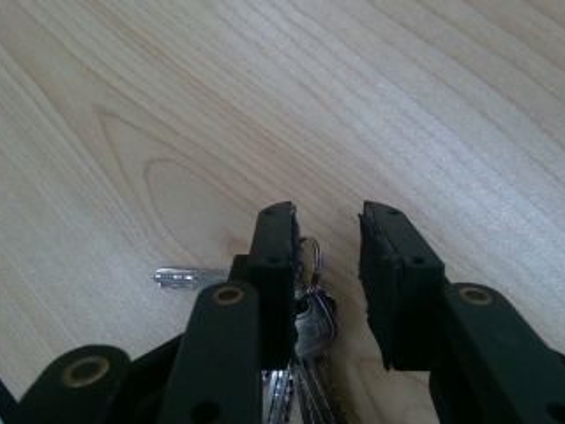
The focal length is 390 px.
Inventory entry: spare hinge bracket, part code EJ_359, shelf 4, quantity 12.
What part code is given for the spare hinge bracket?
EJ_359
If I'm looking through this camera, how far away is the spot at pixel (544, 267)?
110 millimetres
Give the depth of the keys @ (316, 327) relative to the camera.
106 millimetres
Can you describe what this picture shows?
A black two-jawed gripper is held open over a pale wood-grain surface, with a bunch of metal keys lying partly hidden beneath it.
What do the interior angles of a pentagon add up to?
The interior angles of a pentagon add up to 540 degrees.
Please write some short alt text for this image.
Black gripper jaws above a bunch of keys on a wood-grain surface.
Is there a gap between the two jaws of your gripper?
Yes, the two jaws are apart with a gap between them.
